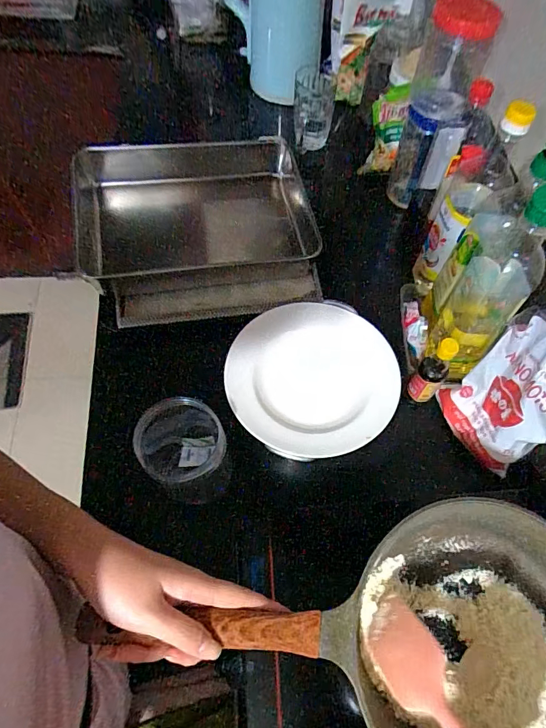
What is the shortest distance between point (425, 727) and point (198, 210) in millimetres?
859

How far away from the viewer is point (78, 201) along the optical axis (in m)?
0.83

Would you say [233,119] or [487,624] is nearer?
[487,624]

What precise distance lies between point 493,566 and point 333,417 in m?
0.24

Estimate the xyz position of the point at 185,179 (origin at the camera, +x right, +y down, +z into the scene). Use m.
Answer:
(-0.154, -0.332, 0.828)

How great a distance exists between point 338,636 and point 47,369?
177.7cm

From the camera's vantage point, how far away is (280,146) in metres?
0.79

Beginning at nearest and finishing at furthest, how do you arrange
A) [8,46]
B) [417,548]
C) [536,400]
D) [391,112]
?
[417,548], [536,400], [391,112], [8,46]

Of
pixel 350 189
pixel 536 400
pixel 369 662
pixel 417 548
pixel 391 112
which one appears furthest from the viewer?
pixel 350 189

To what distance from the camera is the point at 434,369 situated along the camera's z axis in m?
0.55

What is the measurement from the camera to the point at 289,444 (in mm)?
474

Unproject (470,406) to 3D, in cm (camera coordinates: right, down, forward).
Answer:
(28.5, 6.3, 56.7)

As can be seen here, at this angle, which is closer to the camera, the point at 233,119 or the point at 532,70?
the point at 532,70

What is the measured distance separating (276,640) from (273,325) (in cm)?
37.2

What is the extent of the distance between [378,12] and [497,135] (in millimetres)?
541

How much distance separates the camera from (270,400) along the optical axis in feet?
1.68

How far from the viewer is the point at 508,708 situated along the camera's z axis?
30.0 cm

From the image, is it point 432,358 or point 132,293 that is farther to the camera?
point 132,293

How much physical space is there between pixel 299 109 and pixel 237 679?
96.6 centimetres

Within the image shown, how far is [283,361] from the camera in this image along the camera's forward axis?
541 millimetres

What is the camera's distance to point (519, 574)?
377 mm

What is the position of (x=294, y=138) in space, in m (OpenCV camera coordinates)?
(0.054, -0.478, 0.957)

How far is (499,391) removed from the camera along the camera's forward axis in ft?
1.75
